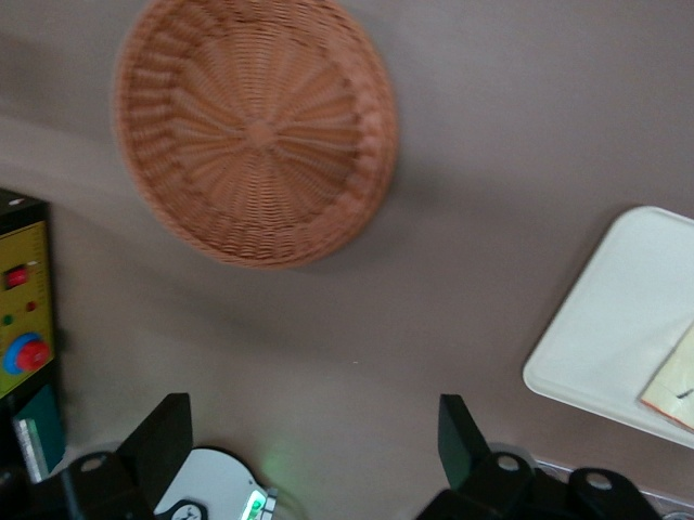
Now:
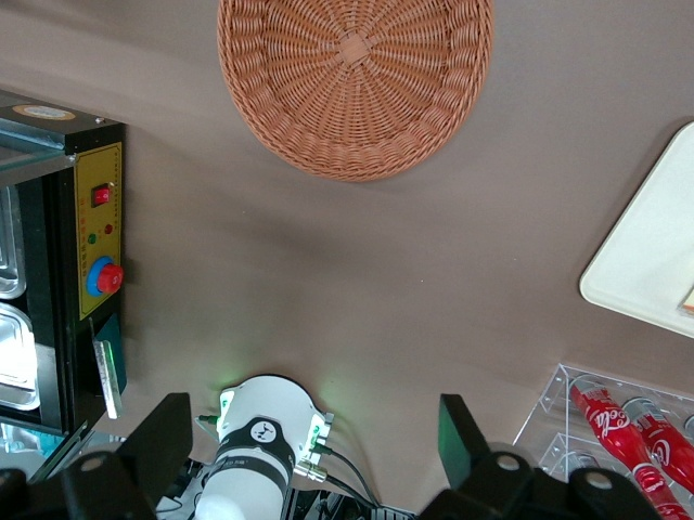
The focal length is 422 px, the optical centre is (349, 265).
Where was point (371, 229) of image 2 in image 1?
[298, 309]
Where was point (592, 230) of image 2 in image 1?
[533, 317]
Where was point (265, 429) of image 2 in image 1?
[188, 514]
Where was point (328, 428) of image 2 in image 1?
[273, 502]
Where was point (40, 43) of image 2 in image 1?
out of view
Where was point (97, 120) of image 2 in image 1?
[13, 202]
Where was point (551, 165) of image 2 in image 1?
[481, 250]
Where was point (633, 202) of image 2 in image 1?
[575, 289]
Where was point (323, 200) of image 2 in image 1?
[247, 280]
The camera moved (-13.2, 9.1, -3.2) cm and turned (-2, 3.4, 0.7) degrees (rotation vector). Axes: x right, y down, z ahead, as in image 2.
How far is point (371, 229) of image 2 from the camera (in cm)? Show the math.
Match in image 1: (298, 309)
Lens distortion: small
With the camera's turn undone = (298, 309) rotated by (2, -3.4, -0.7) degrees = (273, 295)
Parallax in x = 273 - 371 = -98 px
Pixels from centre = 273 - 349 = -76 px
Depth = (focal length * move right - pixels from centre * move ahead) / parallax = (422 * (-13.2) - (-76) * (-3.2)) / (-98) = (-5570.4 - 243.2) / (-98) = -5813.6 / (-98) = 59.3 cm
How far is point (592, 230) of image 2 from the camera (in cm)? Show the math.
Match in image 1: (533, 317)
Lens distortion: small
With the camera's turn undone = (533, 317) rotated by (2, -3.4, -0.7) degrees = (504, 299)
Parallax in x = 504 - 592 = -88 px
Pixels from centre = 504 - 349 = 155 px
Depth = (focal length * move right - pixels from centre * move ahead) / parallax = (422 * (-13.2) - 155 * (-3.2)) / (-88) = (-5570.4 - (-496)) / (-88) = -5074.4 / (-88) = 57.7 cm
